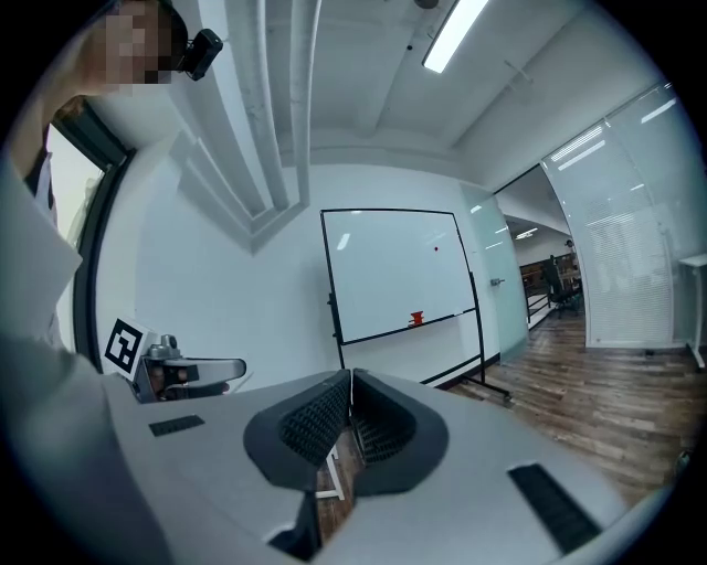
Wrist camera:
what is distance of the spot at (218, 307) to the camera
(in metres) 0.741 metres
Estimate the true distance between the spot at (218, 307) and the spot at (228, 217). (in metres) 0.576 metres
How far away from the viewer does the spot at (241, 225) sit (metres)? 1.082 metres
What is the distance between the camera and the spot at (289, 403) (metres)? 0.068 metres
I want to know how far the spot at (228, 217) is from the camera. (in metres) 0.880 metres
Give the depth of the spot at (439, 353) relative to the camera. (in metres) 1.472 metres
